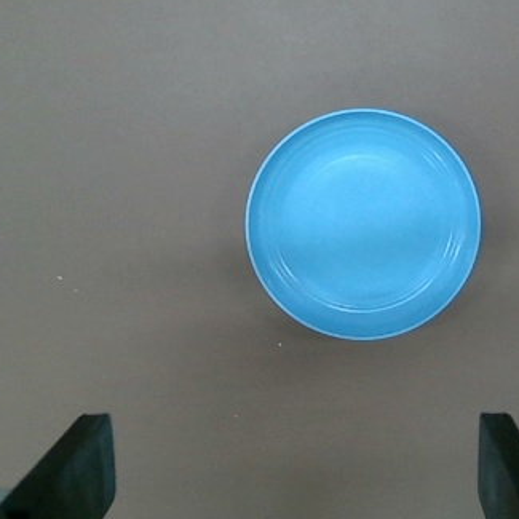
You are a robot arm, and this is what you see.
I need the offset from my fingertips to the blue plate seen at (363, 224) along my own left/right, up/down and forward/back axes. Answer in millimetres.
right by 32; up by 3; forward by 374
